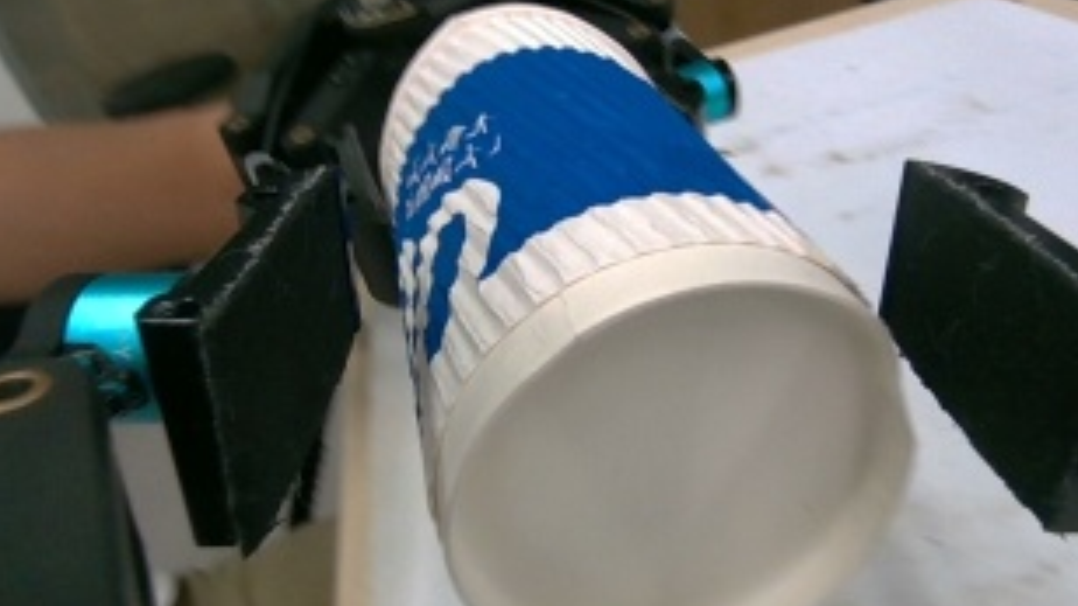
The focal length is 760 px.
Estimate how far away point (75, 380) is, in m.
0.064
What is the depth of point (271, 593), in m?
0.381
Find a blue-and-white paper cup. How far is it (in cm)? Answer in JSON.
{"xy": [656, 369], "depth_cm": 7.7}
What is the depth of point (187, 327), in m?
0.067
